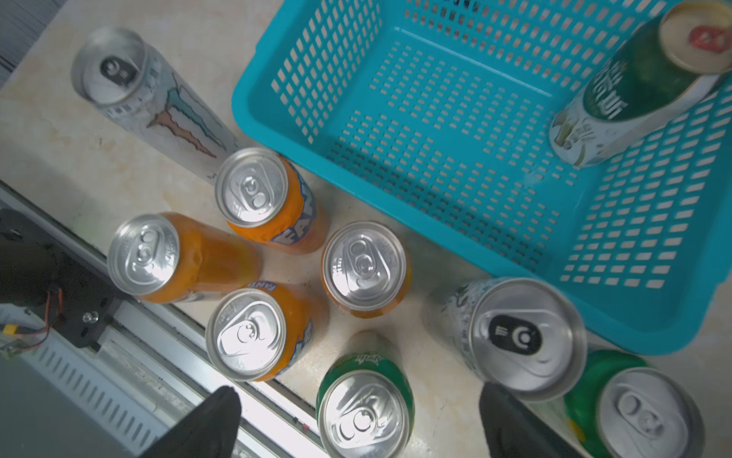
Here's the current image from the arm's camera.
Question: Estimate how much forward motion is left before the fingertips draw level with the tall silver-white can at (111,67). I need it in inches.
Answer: 5.3 in.

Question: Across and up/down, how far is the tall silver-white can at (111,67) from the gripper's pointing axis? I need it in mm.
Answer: Go 167 mm left and 109 mm up.

